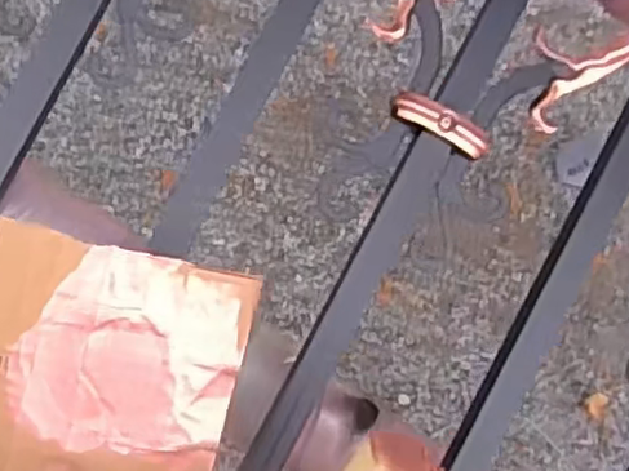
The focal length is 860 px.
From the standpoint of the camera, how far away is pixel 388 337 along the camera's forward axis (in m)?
1.274

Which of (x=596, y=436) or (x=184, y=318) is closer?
(x=184, y=318)

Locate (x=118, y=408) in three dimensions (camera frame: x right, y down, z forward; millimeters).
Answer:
(-112, 98, 478)

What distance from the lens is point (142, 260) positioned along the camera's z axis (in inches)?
19.51

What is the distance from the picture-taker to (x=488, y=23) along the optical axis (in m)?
0.657

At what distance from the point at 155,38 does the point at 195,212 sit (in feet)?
0.847

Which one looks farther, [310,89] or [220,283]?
[310,89]

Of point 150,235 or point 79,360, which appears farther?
point 150,235

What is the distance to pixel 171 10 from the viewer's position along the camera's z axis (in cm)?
125.7

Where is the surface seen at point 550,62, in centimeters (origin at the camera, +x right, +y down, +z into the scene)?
(17.6, -12.9, 66.0)

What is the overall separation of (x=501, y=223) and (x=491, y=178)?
7.1 centimetres

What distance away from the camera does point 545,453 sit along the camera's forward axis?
51.41 inches

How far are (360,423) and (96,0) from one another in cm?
36.7

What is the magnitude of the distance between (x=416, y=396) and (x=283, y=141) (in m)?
0.428

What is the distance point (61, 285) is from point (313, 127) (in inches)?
33.20

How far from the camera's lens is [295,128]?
1283mm

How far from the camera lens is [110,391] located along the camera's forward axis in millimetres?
481

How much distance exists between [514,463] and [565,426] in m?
0.096

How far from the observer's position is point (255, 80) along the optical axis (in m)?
1.275

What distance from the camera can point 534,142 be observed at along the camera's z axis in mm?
1341

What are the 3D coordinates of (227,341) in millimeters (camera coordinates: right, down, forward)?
(-51, 61, 492)
